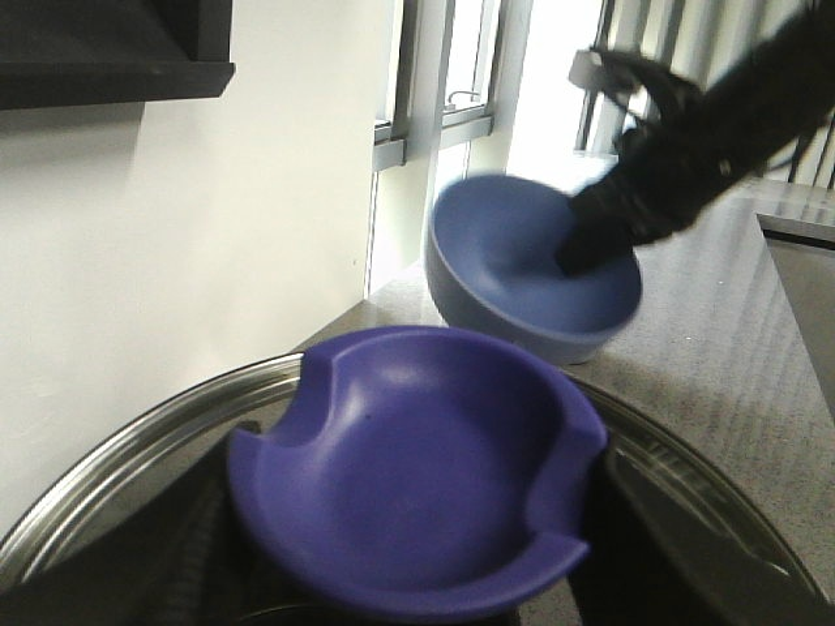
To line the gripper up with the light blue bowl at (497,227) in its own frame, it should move 6 cm right and 5 cm down.
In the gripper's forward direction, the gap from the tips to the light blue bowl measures 36 cm.
